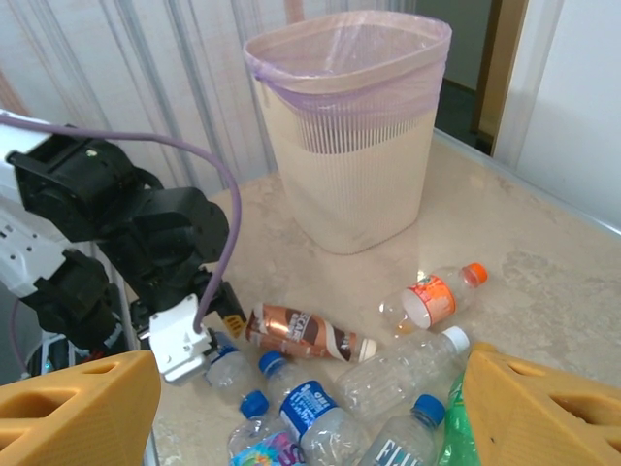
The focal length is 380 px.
Operator: Which is at a greater distance from the camera, the point at (336, 217) or the point at (140, 268)?
(a) the point at (336, 217)
(b) the point at (140, 268)
Robot: (a) the point at (336, 217)
Operator: Quick one: depth of the point at (358, 217)?
(a) 40 centimeters
(b) 83 centimeters
(c) 57 centimeters
(d) 119 centimeters
Robot: (c) 57 centimeters
Operator: Could you check if the point at (193, 316) is closer to the camera than 90 centimeters?
(a) No
(b) Yes
Robot: (b) Yes
